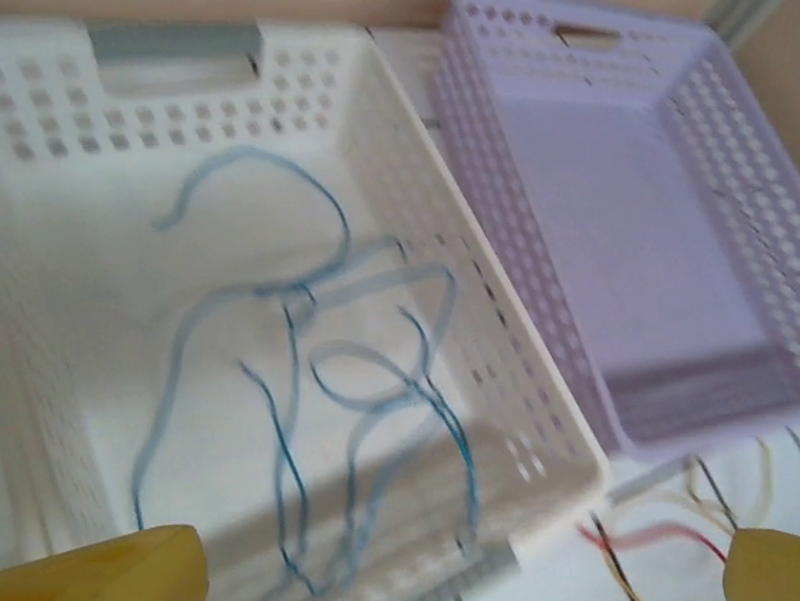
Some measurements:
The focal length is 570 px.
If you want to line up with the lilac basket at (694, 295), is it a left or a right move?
Right

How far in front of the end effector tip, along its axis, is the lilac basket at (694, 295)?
About 0.356 m

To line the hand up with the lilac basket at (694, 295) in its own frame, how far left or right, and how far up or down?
0.186 m right; 0.091 m down

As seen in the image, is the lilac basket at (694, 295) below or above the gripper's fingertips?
Above

